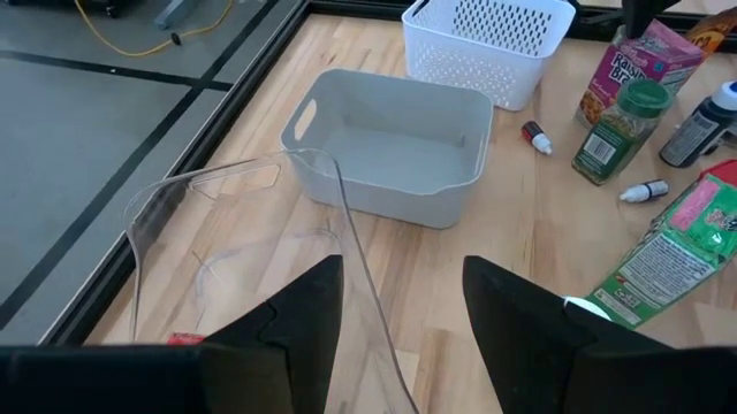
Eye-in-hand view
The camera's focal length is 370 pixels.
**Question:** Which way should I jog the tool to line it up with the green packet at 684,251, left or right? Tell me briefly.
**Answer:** I'd say right.

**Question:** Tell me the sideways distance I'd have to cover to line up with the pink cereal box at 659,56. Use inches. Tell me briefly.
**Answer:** Around 10.3 inches to the right.

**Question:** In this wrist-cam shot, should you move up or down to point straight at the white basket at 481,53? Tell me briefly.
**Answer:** Up, as the camera sees it.

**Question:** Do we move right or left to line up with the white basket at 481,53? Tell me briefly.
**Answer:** Hmm, right.

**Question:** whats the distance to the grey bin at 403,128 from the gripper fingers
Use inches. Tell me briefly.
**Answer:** Approximately 14.6 inches.

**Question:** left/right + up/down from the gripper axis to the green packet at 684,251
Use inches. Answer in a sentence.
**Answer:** The gripper should go 7.5 inches to the right and 2.0 inches down.

